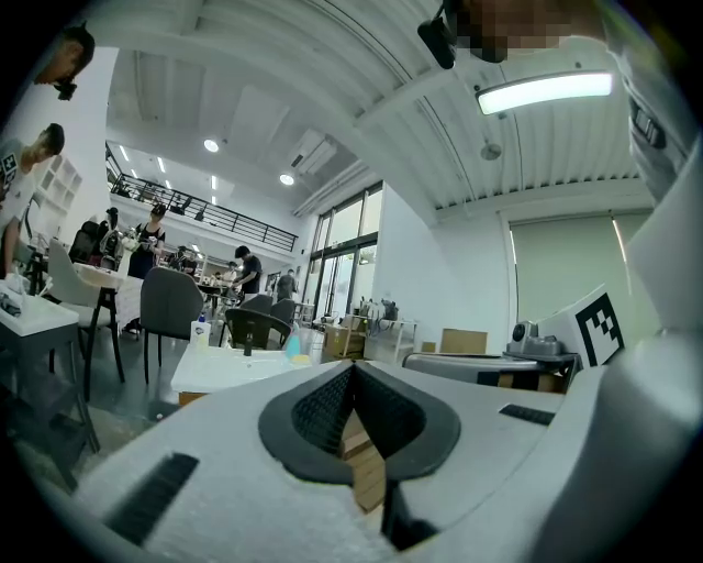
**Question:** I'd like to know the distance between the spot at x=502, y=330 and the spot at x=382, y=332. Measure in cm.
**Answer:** About 166.6 cm apart.

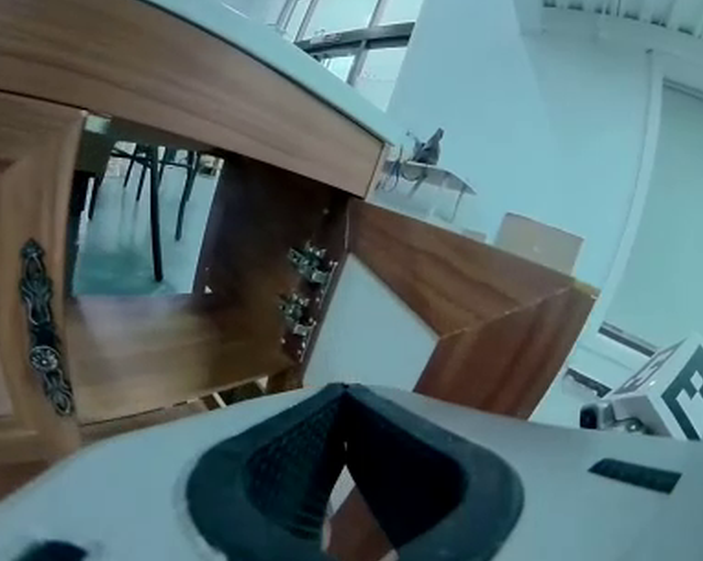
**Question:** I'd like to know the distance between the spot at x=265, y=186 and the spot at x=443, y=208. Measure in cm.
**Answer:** About 193.4 cm apart.

